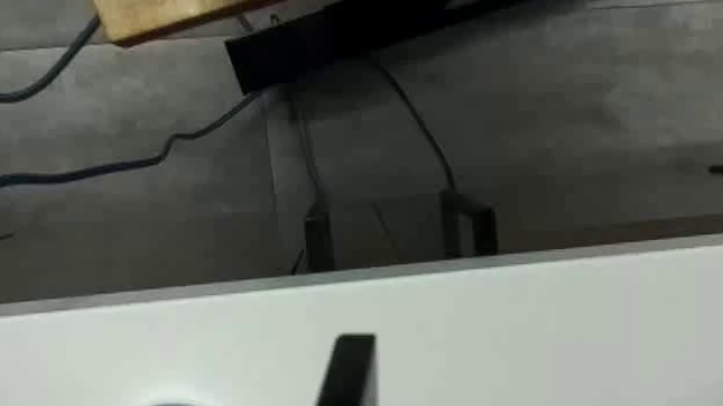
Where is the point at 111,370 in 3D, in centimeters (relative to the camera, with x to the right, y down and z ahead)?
(-11.9, 8.1, 41.4)

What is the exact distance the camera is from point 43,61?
1.392m

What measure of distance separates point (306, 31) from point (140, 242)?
0.433m

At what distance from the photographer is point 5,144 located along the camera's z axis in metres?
1.408

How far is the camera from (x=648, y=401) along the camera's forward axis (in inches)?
15.98

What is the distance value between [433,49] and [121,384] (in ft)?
3.409

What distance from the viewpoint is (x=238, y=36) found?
54.21 inches

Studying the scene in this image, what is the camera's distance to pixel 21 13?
1.386m

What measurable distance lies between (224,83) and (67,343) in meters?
1.010

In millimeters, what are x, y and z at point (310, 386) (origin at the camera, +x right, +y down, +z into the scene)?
(-25, 90, 411)

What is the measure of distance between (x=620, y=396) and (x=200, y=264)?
1.066 m

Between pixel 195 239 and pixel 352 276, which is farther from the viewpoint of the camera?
pixel 195 239

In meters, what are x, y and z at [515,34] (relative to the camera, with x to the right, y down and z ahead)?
(0.248, -0.269, 1.368)

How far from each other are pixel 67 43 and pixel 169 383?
1.091m

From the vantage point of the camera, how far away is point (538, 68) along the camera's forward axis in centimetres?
137.1

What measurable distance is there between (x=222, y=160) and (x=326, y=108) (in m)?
0.186

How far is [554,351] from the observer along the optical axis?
406mm

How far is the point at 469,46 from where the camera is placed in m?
1.370

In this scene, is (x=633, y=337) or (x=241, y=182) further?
(x=241, y=182)

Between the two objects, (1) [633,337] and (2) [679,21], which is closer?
(1) [633,337]

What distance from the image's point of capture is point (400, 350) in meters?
0.408
